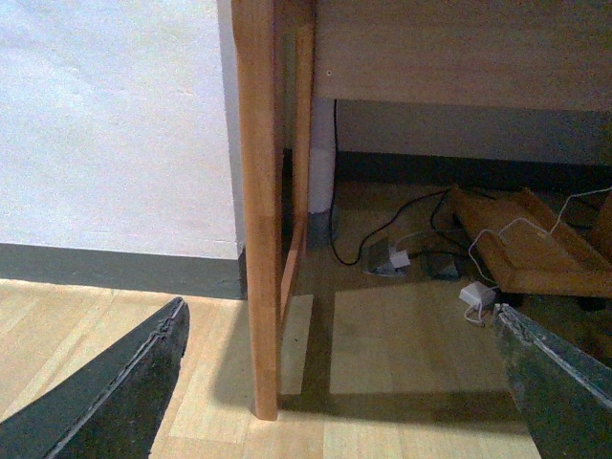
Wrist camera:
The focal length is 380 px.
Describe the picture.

A view under a piece of wooden furniture shows its legs, a light wood floor, a white wall with a dark baseboard, and some cables and a brown wooden object in the shadows, with dark gripper fingers at the lower corners.

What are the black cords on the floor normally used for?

They are normally used to carry electrical power or signals to devices.

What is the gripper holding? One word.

Nothing

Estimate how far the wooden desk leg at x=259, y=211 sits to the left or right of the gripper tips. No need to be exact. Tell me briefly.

Best guess: 6 cm to the left.

